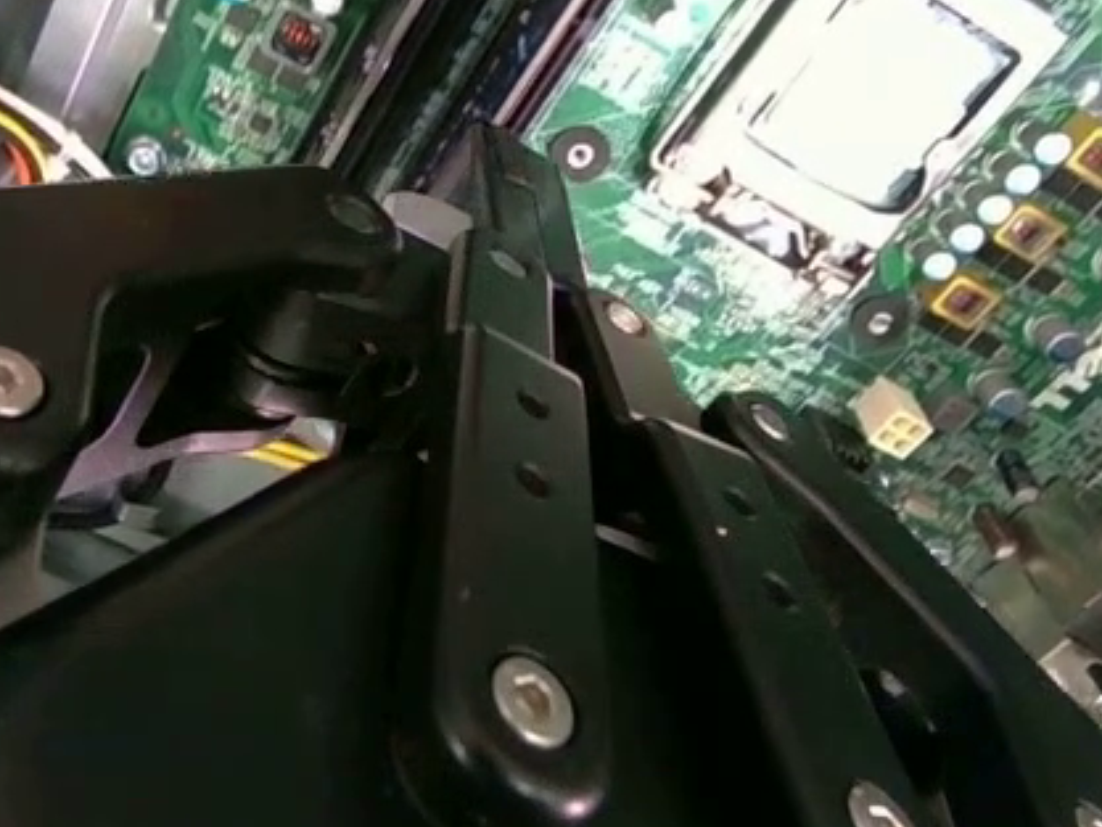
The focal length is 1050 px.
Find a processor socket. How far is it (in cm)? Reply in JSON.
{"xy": [883, 43], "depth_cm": 18.5}
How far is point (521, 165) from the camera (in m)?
0.156
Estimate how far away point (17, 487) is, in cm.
6.9
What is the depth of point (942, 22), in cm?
18.3
